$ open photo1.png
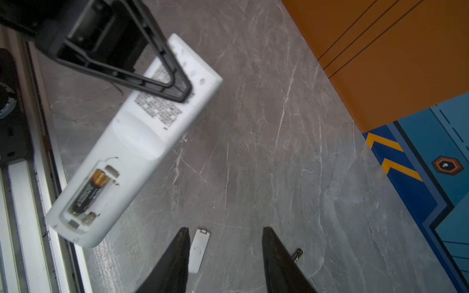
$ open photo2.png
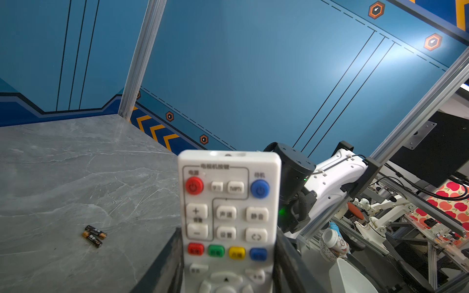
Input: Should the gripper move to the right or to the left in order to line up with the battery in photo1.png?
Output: Left.
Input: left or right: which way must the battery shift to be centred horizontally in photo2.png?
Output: Right.
